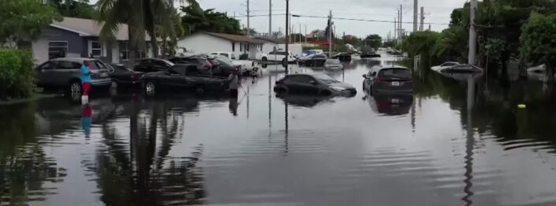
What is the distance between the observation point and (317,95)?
89.1 ft

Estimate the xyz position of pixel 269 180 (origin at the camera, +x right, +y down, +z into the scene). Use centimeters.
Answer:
(-12, 112, 963)

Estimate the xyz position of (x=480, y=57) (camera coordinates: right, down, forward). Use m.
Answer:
(16.75, -3.79, 54.45)

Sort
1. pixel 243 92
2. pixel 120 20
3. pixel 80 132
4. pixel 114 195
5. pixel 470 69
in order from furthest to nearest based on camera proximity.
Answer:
pixel 470 69 → pixel 120 20 → pixel 243 92 → pixel 80 132 → pixel 114 195

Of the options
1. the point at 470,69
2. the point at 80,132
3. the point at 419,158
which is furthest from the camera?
the point at 470,69

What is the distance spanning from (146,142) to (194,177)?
3.77m

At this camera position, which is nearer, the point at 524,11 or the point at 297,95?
the point at 297,95

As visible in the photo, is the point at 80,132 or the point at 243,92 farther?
the point at 243,92

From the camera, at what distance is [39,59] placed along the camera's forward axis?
36248 mm

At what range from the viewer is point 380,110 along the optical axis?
822 inches

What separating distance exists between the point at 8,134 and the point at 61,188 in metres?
6.08

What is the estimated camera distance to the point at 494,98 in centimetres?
2613

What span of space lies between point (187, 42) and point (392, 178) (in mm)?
63828

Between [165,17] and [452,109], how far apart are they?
1782 centimetres

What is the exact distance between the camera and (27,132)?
14.7 metres

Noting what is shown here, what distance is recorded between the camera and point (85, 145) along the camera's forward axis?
42.3ft

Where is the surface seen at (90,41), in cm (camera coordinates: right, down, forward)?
(-1111, -365, 3958)

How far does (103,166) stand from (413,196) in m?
5.04

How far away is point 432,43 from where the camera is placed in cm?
7123

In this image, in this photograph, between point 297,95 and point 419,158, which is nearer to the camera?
point 419,158

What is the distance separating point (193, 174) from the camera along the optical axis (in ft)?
33.0

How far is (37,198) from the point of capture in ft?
27.9

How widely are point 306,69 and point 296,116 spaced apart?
126ft
